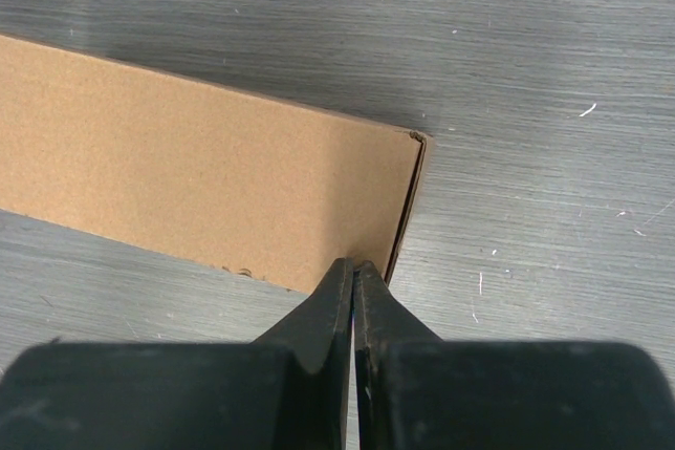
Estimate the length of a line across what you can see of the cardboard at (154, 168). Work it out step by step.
Real span ~ 6.0 cm
Endpoints: (137, 244), (176, 77)
Apparent span = sqrt((176 - 137)**2 + (244 - 77)**2) = 171 px
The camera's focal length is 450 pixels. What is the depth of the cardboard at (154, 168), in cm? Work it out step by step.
Distance = focal length * real span / apparent span = 450 * 6.0 / 171 = 15.8 cm
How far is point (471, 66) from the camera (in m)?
0.303
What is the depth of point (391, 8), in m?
0.306
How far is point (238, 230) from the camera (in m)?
0.154
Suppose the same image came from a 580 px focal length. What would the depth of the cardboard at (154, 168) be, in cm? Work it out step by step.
Distance = focal length * real span / apparent span = 580 * 6.0 / 171 = 20.4 cm
